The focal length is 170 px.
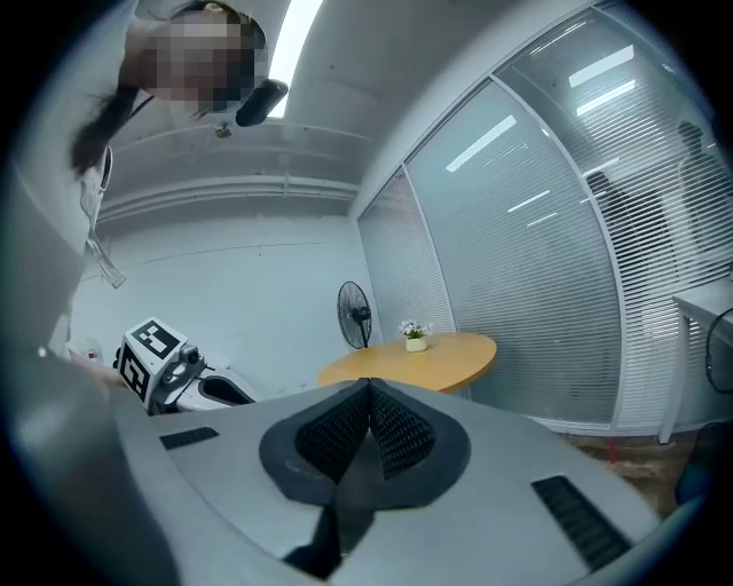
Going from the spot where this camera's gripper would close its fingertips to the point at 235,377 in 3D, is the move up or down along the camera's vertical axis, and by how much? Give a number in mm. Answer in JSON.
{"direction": "down", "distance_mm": 70}

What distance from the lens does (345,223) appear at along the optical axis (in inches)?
101.62

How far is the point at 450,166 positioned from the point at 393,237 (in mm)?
901

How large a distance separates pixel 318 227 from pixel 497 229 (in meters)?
2.211

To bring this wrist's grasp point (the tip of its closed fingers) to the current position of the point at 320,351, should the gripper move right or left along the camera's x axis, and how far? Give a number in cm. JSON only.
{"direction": "left", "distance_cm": 61.5}

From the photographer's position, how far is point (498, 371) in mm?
999

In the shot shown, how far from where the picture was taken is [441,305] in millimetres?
1387

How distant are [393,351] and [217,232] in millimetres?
2514

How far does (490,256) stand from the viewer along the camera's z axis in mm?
984

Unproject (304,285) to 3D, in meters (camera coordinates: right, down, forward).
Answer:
(-0.843, -0.107, 2.130)

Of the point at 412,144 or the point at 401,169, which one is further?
the point at 401,169

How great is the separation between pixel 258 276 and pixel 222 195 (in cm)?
111.5

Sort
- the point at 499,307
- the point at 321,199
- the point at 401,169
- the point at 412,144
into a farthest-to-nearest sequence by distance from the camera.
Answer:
the point at 321,199 > the point at 401,169 > the point at 412,144 > the point at 499,307

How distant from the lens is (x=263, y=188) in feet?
5.657

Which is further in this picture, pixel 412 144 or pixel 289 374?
pixel 289 374

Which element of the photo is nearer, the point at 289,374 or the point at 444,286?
the point at 444,286

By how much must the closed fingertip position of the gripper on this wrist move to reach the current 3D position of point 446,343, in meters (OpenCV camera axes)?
(0.472, 0.252, 0.871)

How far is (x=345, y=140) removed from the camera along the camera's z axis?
2075 millimetres

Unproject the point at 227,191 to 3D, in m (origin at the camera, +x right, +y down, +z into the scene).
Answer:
(-1.671, -1.202, 1.505)

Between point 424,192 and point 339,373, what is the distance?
1548mm

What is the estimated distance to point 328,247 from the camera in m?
2.376

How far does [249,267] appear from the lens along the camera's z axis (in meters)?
1.868

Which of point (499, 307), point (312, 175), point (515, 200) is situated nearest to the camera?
point (515, 200)

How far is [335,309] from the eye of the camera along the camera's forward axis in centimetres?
224.2

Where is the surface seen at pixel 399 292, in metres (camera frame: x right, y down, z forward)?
(0.323, -0.016, 1.870)

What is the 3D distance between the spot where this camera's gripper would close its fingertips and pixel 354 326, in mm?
1907

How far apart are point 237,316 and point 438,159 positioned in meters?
2.575
